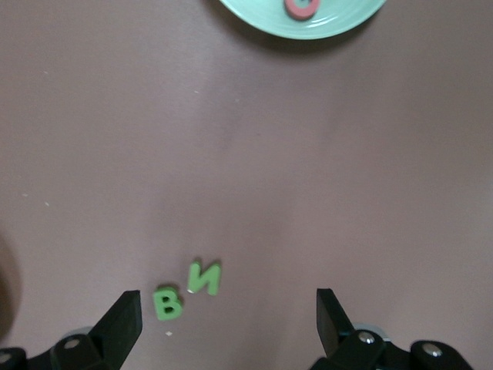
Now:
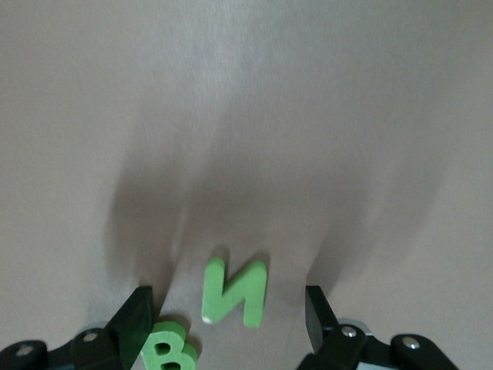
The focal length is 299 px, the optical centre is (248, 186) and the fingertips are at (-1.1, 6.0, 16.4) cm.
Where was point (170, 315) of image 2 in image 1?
[169, 283]
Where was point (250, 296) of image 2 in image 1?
[212, 280]
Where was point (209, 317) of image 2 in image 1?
[191, 289]
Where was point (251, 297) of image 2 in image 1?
[212, 280]
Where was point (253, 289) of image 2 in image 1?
[213, 276]
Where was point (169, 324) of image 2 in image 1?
[169, 287]
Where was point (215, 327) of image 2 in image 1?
[193, 294]
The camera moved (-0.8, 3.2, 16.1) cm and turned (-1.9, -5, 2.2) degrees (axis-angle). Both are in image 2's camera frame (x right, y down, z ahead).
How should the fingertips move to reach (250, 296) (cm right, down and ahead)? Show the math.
In image 1: (212, 280)
Lens distortion: small
With the camera's turn undone = (212, 280) rotated by (1.9, 5, -2.2) degrees = (242, 269)
Disparity in y = 269 - 296 = -27 px
Pixels from centre = 269 - 186 = 83 px
Depth = (focal length * move down - pixels from centre * move ahead) / disparity = (299 * 3.2 - 83 * 16.1) / (-27) = (956.8 - 1336.3) / (-27) = -379.5 / (-27) = 14.1 cm
Right of the camera = (x - centre x) * depth / focal length = (250 - 248) * 14.1 / 299 = 0.1 cm
Down from the camera = (y - centre y) * depth / focal length = (296 - 186) * 14.1 / 299 = 5.2 cm
From the fingertips = (right, down, depth) - fingertips = (0.1, 5.2, 14.1) - (-1.1, 6.0, 16.4) = (1.2, -0.8, -2.3) cm
Between the fingers? yes
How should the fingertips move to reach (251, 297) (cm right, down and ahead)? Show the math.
In image 1: (212, 280)
Lens distortion: small
With the camera's turn undone = (212, 280) rotated by (1.9, 5, -2.2) degrees = (242, 269)
Disparity in y = 269 - 297 = -28 px
Pixels from centre = 269 - 186 = 83 px
Depth = (focal length * move down - pixels from centre * move ahead) / disparity = (299 * 3.2 - 83 * 16.1) / (-28) = (956.8 - 1336.3) / (-28) = -379.5 / (-28) = 13.6 cm
Right of the camera = (x - centre x) * depth / focal length = (251 - 248) * 13.6 / 299 = 0.1 cm
Down from the camera = (y - centre y) * depth / focal length = (297 - 186) * 13.6 / 299 = 5.0 cm
From the fingertips = (right, down, depth) - fingertips = (0.1, 5.0, 13.6) - (-1.1, 6.0, 16.4) = (1.2, -1.0, -2.8) cm
Between the fingers? maybe
